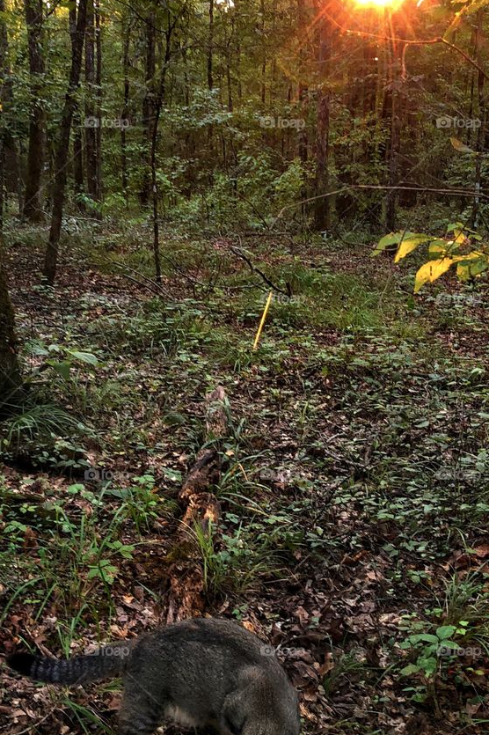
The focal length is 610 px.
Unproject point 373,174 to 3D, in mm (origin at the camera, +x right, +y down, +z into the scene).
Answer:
(4335, -6441, 21562)

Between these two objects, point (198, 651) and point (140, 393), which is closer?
point (198, 651)

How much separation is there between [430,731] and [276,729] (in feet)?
4.49

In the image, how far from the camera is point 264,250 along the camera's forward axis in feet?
55.1

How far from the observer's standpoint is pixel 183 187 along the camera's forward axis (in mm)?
27364

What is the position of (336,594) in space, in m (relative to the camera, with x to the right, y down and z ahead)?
(0.79, 1.96, 5.14)

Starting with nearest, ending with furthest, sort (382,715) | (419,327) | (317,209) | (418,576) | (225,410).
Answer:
(382,715)
(418,576)
(225,410)
(419,327)
(317,209)

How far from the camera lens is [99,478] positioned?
5939 millimetres

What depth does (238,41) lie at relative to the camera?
84.7ft

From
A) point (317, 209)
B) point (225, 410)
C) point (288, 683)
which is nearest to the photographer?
point (288, 683)

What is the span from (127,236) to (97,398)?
426 inches

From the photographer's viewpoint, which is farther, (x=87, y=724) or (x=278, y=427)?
(x=278, y=427)

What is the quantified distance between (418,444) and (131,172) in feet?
57.9

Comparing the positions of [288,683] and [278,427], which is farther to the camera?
[278,427]

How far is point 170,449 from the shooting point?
6.92m

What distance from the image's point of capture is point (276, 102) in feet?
74.7

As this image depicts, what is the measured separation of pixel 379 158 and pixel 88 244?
11391 millimetres

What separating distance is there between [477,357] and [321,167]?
31.1 ft

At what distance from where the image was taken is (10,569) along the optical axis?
14.6ft

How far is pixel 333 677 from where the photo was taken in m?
4.20

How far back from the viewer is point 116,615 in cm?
438

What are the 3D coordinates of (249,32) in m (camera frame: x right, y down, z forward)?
(0.12, -11.24, 21.80)

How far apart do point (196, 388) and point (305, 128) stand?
59.6ft
